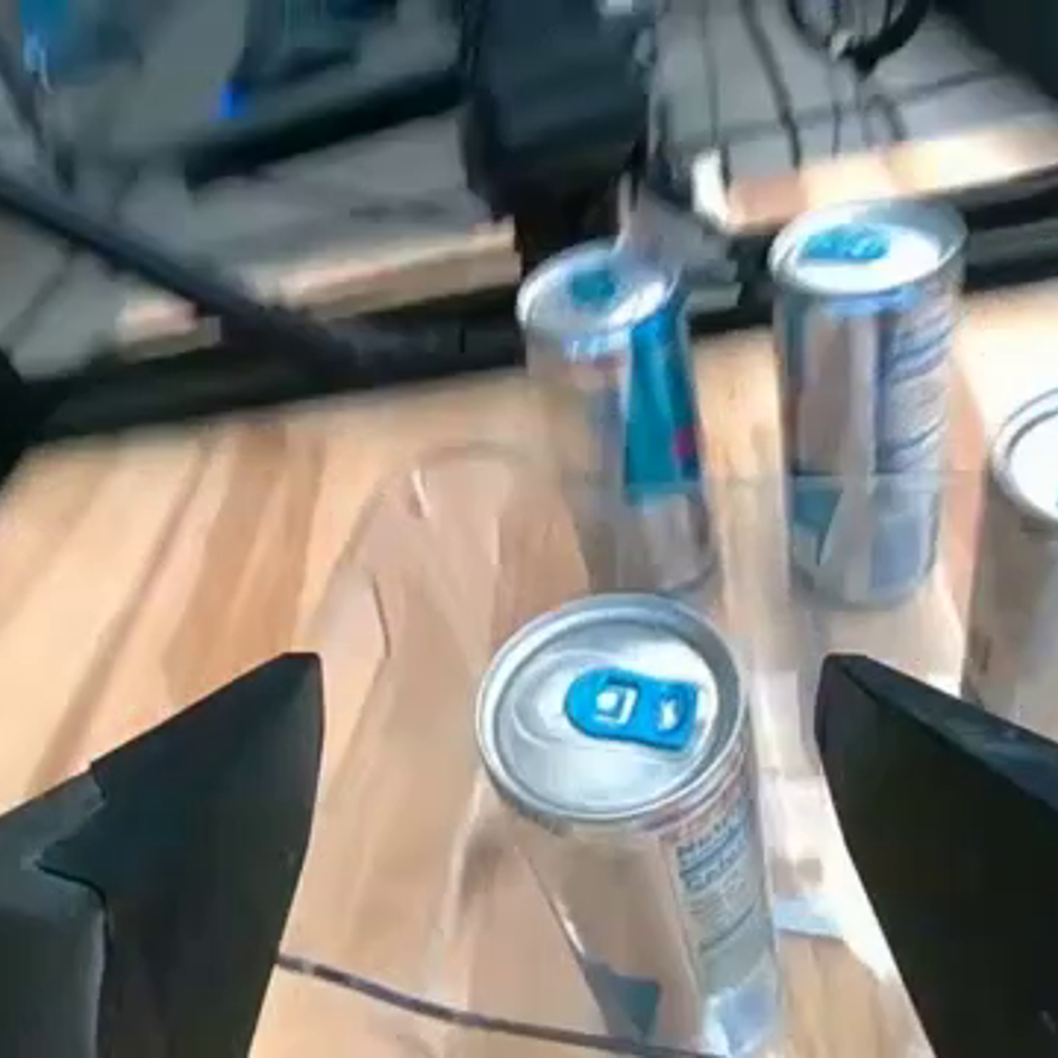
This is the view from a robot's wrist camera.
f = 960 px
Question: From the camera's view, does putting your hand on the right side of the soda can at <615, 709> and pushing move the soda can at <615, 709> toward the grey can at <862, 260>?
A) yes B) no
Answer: B)

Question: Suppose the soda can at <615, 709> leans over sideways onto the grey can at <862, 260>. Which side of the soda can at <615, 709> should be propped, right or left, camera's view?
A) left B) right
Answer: B)

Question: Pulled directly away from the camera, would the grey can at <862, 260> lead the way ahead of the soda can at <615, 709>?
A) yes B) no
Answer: A)

